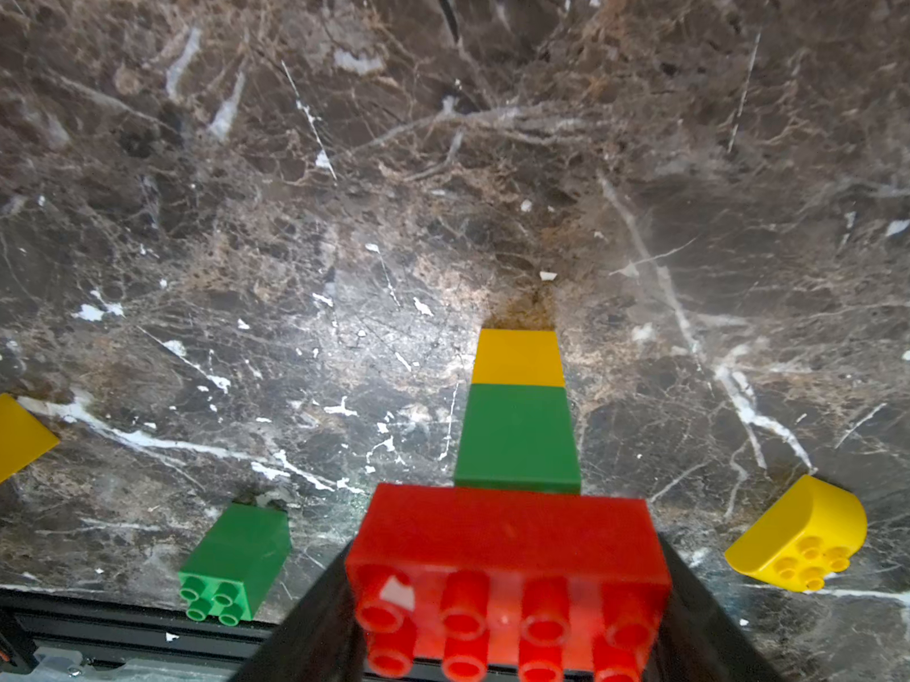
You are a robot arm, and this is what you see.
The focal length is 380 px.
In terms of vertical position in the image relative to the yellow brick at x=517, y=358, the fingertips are further down.
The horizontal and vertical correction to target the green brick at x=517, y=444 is 0.002 metres right and 0.017 metres up.
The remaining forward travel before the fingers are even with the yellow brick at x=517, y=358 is 0.060 metres.
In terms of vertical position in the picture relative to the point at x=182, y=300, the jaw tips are further down.
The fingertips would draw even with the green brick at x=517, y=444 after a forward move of 0.019 metres.
